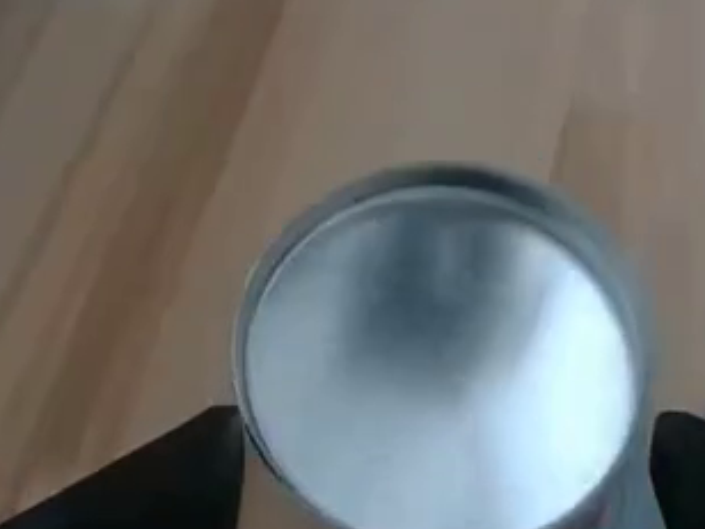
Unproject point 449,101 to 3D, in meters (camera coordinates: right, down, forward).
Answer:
(0.036, -0.059, 0.276)

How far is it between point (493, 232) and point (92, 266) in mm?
161

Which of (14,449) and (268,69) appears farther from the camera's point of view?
(268,69)

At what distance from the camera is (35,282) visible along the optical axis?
24.5 cm

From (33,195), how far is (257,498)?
0.13 meters

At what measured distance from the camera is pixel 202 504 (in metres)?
0.09

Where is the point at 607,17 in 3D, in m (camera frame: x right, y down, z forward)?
(0.101, -0.098, 0.295)

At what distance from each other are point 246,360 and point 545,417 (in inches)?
1.96

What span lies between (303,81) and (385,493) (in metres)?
0.20

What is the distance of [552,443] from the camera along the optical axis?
115 millimetres

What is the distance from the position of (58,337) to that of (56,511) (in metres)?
0.17

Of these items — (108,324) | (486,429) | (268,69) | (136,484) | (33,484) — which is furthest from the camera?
(268,69)

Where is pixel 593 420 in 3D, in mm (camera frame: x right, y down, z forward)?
(39, 25, 116)

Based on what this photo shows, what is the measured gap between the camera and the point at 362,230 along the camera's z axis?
13.0 cm

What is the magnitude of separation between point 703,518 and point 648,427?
0.13 meters

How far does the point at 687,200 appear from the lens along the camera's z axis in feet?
0.82

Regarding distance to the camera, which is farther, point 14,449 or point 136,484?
point 14,449

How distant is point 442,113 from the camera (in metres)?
0.27

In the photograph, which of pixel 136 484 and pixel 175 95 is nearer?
pixel 136 484

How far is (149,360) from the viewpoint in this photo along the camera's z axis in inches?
9.02

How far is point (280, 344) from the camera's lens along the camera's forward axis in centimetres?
12.3

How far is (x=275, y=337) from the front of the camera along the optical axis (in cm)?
12.4

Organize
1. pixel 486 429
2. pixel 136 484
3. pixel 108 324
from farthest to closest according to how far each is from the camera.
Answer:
pixel 108 324 > pixel 486 429 > pixel 136 484
